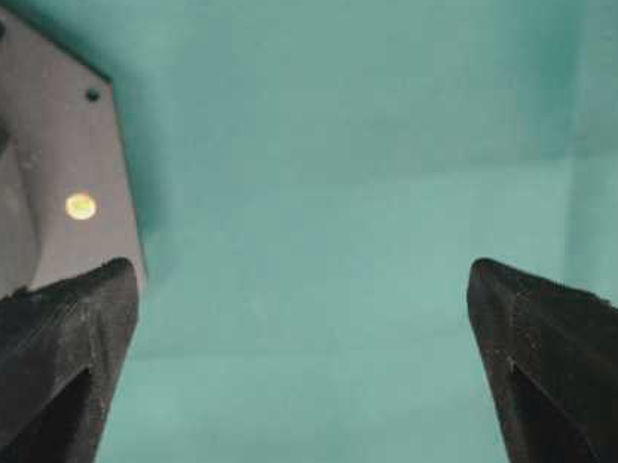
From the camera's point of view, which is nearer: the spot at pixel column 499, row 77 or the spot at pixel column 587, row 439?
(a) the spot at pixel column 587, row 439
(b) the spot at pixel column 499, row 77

a

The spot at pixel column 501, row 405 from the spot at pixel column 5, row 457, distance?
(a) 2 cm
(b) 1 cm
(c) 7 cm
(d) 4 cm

c

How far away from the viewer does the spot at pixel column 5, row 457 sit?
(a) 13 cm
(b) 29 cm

a

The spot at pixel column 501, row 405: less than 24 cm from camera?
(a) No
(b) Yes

b

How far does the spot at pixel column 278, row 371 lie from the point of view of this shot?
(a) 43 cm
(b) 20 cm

a

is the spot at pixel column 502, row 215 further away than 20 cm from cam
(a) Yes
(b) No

a

